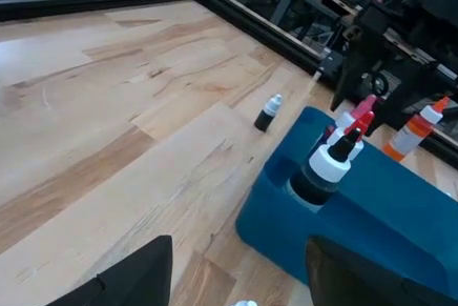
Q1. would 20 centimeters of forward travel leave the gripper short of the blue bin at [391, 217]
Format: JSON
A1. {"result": true}

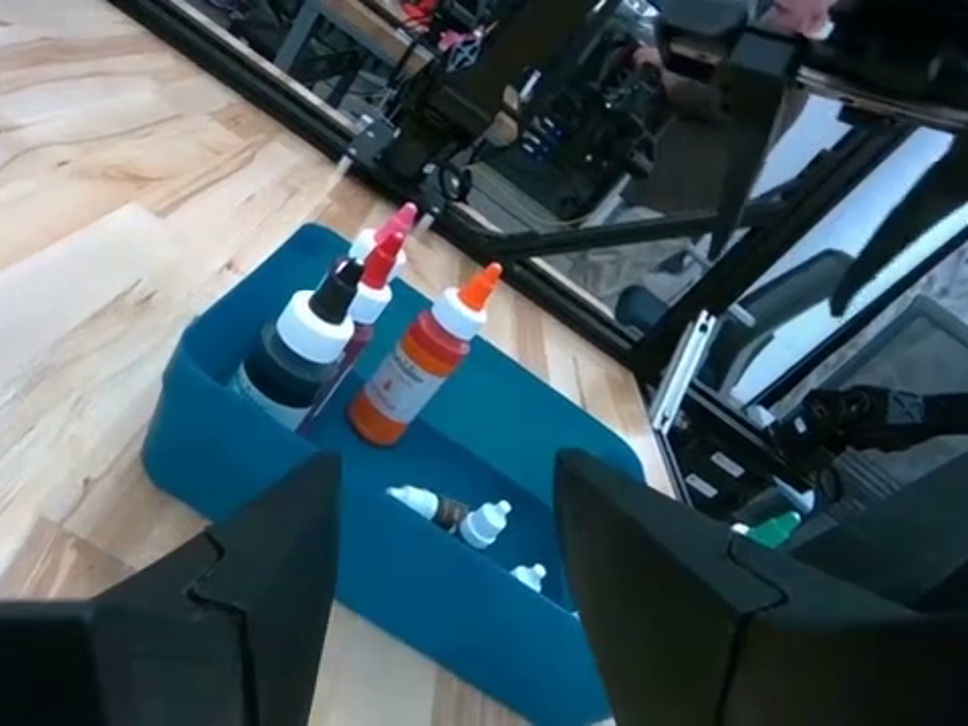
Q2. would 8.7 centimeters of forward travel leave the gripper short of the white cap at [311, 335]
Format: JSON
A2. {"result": true}

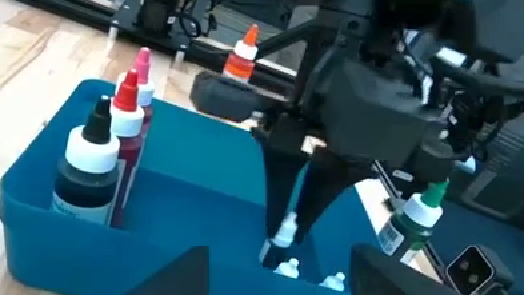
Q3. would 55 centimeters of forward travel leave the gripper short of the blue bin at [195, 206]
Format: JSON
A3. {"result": false}

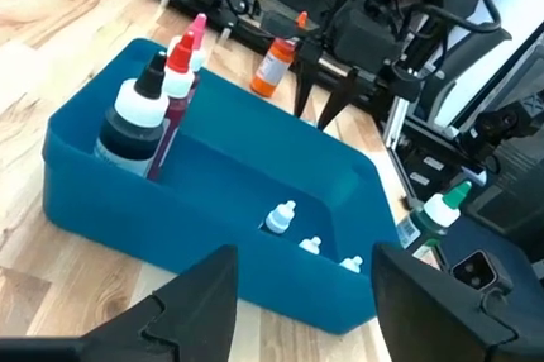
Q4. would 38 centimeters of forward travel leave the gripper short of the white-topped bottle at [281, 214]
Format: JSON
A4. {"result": false}

